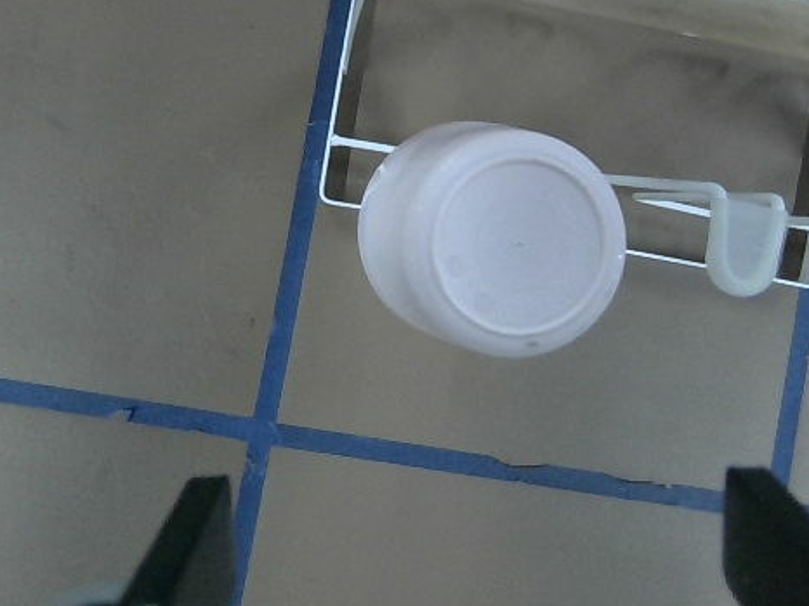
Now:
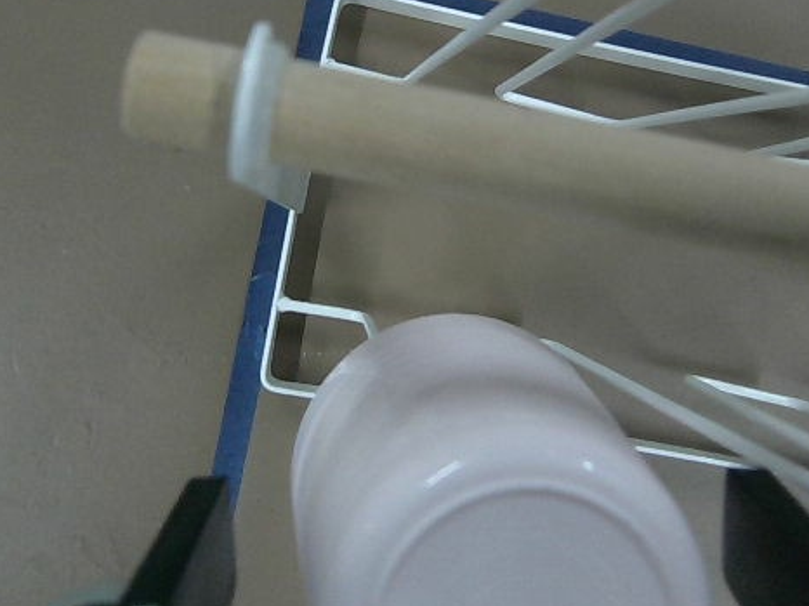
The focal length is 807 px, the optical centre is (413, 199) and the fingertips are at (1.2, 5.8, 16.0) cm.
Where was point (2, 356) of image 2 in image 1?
[123, 182]
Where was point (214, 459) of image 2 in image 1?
[284, 258]
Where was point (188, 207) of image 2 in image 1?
[259, 72]
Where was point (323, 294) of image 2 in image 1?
[363, 135]
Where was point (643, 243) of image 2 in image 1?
[602, 95]
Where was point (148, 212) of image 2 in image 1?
[229, 74]
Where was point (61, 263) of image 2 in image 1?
[165, 113]
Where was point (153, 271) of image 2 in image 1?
[235, 120]
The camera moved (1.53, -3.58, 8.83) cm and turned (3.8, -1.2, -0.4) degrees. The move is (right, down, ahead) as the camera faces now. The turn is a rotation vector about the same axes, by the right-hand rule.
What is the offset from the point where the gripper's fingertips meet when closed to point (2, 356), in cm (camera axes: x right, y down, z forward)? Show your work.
Same point in image 1: (123, 182)
Lens distortion: small
With the camera's turn undone = (123, 182) rotated by (-3.8, 1.2, 0.4) degrees = (142, 234)
Shift in x = 142 - 2 = 140 px
Pixels from centre = 142 - 413 = -271 px
Depth = (focal length * move right - pixels from centre * move ahead) / shift = (807 * 1.53 - (-271) * 8.83) / 140 = (1234.71 - (-2392.93)) / 140 = 3627.64 / 140 = 25.9 cm
Right of the camera = (x - centre x) * depth / focal length = (2 - 413) * 25.9 / 807 = -13.2 cm
Down from the camera = (y - centre y) * depth / focal length = (356 - 199) * 25.9 / 807 = 5.0 cm
Offset = (right, down, depth) - fingertips = (-13.2, 5.0, 25.9) - (1.2, 5.8, 16.0) = (-14.4, -0.8, 9.9) cm
Between the fingers? no
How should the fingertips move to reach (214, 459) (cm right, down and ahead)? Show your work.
Same point in image 1: (284, 258)
Lens distortion: small
With the camera's turn undone = (284, 258) rotated by (-3.8, 1.2, 0.4) degrees = (300, 311)
Shift in y = 311 - 459 = -148 px
Pixels from centre = 311 - 199 = 112 px
Depth = (focal length * move down - pixels from centre * move ahead) / shift = (807 * (-3.58) - 112 * 8.83) / (-148) = (-2889.06 - 988.96) / (-148) = -3878.02 / (-148) = 26.2 cm
Right of the camera = (x - centre x) * depth / focal length = (214 - 413) * 26.2 / 807 = -6.5 cm
Down from the camera = (y - centre y) * depth / focal length = (459 - 199) * 26.2 / 807 = 8.4 cm
Offset = (right, down, depth) - fingertips = (-6.5, 8.4, 26.2) - (1.2, 5.8, 16.0) = (-7.7, 2.6, 10.2) cm
Between the fingers? no
